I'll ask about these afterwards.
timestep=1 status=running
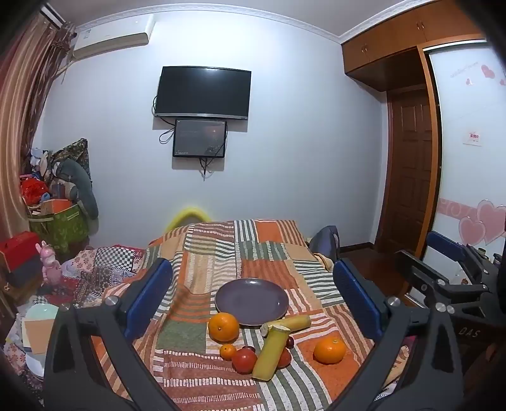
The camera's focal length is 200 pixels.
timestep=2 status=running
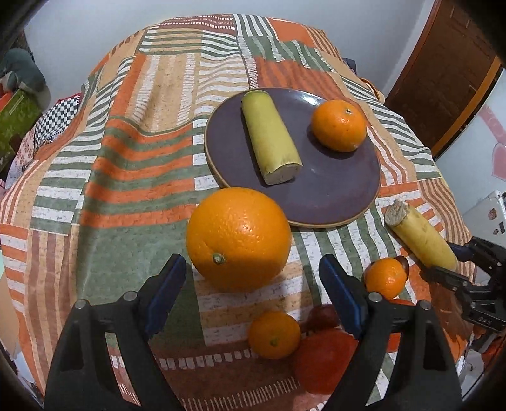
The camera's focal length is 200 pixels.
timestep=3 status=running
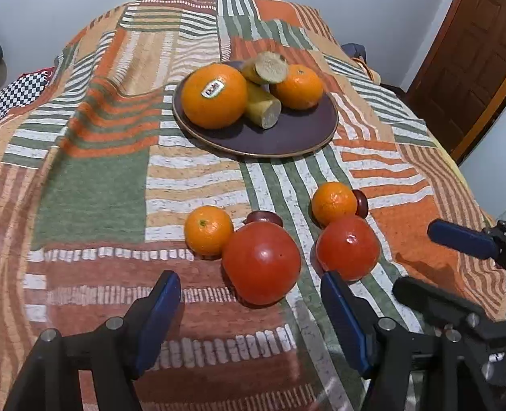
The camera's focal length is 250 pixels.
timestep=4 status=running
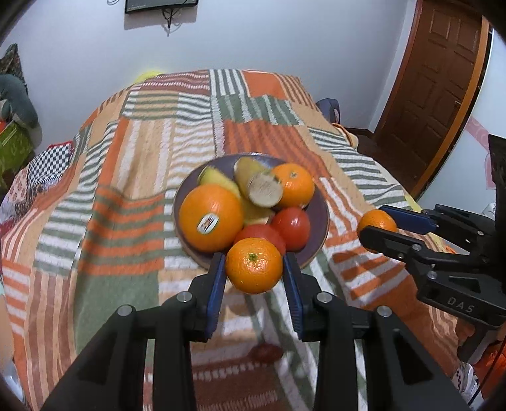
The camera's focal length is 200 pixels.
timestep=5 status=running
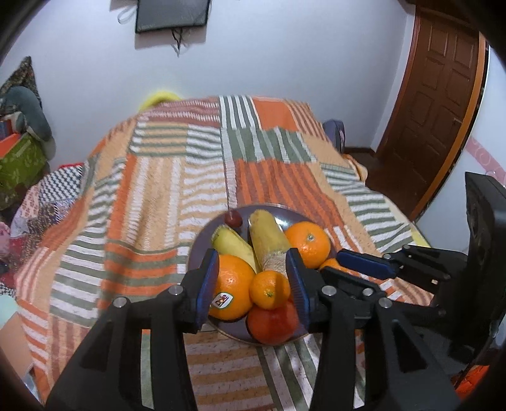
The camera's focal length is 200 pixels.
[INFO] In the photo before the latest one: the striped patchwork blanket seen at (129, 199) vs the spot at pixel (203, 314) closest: The spot at pixel (203, 314)
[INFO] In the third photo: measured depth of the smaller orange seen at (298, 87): 253 millimetres
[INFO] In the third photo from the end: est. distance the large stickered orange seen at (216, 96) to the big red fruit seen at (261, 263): 149 millimetres
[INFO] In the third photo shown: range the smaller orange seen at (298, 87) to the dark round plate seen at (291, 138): 65 millimetres
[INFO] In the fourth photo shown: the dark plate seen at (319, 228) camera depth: 236 millimetres
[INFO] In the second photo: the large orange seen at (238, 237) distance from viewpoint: 99 millimetres
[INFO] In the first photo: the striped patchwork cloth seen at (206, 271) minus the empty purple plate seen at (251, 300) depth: 124 millimetres
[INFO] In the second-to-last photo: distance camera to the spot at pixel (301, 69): 1203 millimetres
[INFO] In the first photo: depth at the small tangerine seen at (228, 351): 292 millimetres
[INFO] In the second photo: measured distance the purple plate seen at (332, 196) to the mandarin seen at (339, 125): 73 millimetres
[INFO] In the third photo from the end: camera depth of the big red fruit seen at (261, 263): 131 millimetres
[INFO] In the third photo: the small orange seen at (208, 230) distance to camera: 156 millimetres
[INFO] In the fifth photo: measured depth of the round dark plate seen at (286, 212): 285 millimetres
